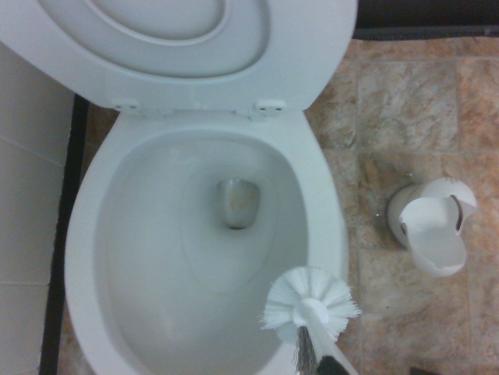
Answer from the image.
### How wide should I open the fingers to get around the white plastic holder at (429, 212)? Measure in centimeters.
13.4 centimeters

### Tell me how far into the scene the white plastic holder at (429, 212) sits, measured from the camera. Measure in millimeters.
799 millimeters

